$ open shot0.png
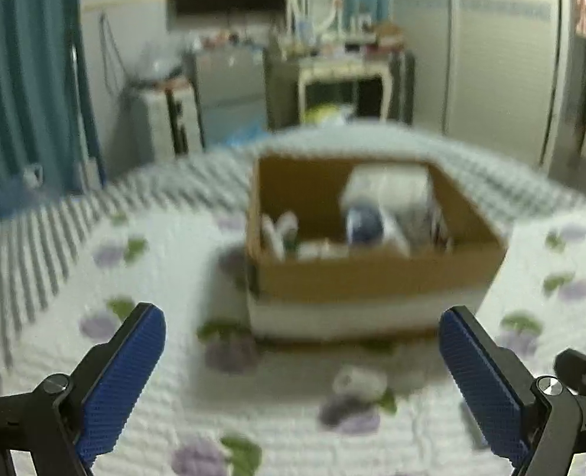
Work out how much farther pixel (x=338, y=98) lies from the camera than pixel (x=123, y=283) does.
My estimate is 211cm.

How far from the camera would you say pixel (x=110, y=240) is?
About 41cm from the camera.

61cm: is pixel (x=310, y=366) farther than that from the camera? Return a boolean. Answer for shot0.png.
false

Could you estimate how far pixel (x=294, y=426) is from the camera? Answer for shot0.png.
That's 25cm.

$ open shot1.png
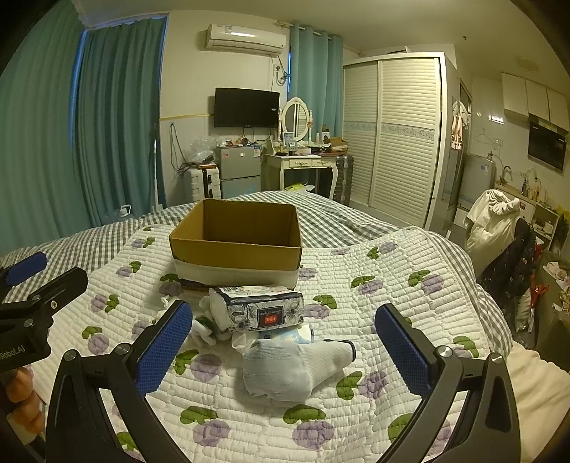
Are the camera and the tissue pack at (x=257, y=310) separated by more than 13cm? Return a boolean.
true

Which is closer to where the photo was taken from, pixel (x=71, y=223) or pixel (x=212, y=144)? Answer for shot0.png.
Pixel (x=71, y=223) is nearer the lens.

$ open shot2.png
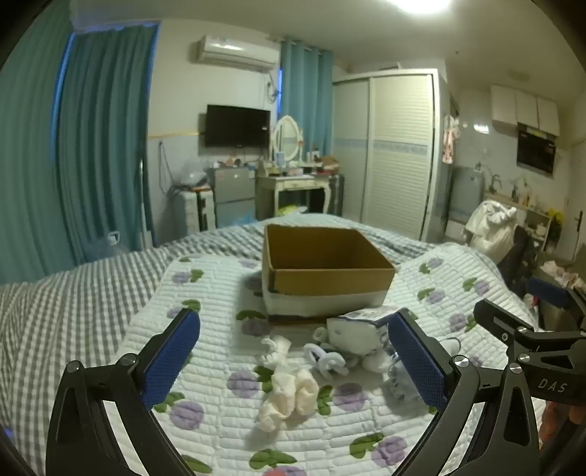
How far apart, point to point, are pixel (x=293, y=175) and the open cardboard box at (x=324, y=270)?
Estimated: 214cm.

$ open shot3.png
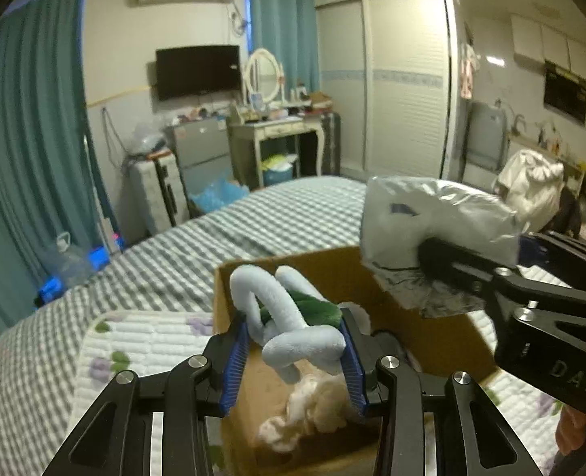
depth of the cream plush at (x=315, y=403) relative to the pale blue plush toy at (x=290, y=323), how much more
9cm, approximately.

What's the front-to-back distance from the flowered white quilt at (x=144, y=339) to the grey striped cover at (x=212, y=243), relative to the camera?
It's 18cm deeper.

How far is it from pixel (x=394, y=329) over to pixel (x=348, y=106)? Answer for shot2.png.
Close to 305cm.

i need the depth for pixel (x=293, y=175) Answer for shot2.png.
234cm or so.

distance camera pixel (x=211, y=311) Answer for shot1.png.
The camera is 29cm from pixel (x=211, y=311).

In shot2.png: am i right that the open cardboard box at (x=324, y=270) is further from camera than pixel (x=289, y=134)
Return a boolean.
false

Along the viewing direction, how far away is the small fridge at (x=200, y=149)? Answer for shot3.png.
The depth is 154cm.

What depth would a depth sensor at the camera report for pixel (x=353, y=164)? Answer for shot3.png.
The depth is 254cm.

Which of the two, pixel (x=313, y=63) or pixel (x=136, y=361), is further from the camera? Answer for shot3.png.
Pixel (x=313, y=63).

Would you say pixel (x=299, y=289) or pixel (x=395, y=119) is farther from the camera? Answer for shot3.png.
Probably pixel (x=395, y=119).

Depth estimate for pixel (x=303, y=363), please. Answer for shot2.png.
Estimated at 29cm.

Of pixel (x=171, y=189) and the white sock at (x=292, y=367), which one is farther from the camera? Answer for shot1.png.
pixel (x=171, y=189)

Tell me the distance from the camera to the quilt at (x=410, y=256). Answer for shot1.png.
About 39cm from the camera.

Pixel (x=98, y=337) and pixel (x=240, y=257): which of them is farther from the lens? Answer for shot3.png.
Pixel (x=240, y=257) sits farther back.

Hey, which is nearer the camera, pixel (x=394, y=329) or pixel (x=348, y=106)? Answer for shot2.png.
Pixel (x=394, y=329).

